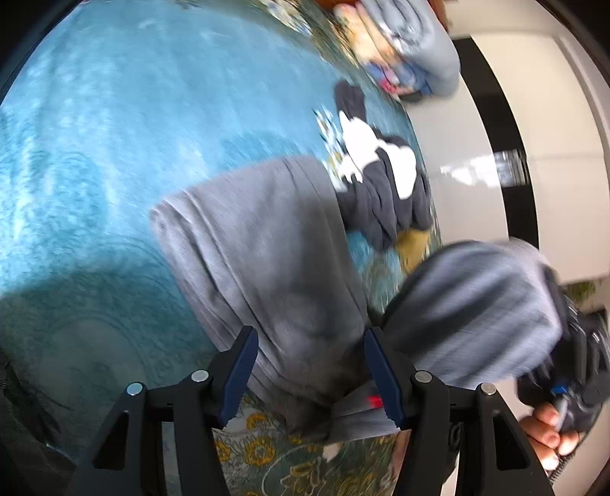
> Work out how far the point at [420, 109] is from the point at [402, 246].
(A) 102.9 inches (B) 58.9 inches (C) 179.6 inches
B
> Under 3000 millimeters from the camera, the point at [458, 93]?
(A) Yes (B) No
A
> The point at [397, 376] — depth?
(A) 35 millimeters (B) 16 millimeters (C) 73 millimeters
C
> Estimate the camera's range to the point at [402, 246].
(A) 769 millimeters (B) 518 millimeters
B
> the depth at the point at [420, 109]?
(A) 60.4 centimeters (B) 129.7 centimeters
B
